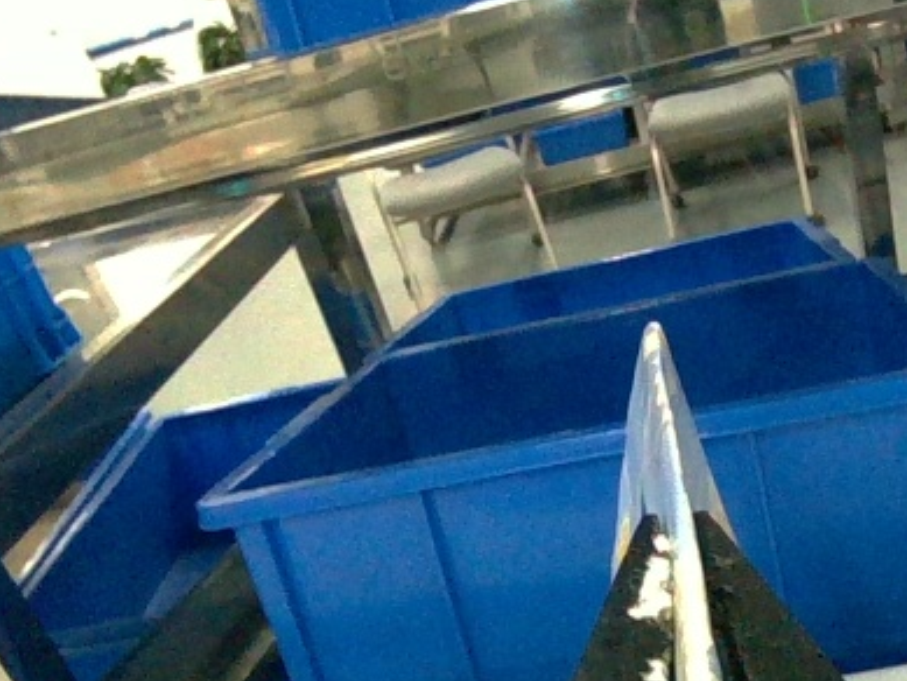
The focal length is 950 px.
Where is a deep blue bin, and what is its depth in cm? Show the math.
Location: (786, 246)
Edge pixels: (408, 324), (831, 237)
Apparent size = sqrt((831 - 408)^2 + (324 - 237)^2) = 432 px
True size ≈ 47.6 cm
Distance from the camera = focal length * true size / apparent size = 950 * 47.6 / 432 = 104.7 cm
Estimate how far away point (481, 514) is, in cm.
54.1
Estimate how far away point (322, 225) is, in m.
1.16
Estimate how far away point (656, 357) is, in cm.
13.9
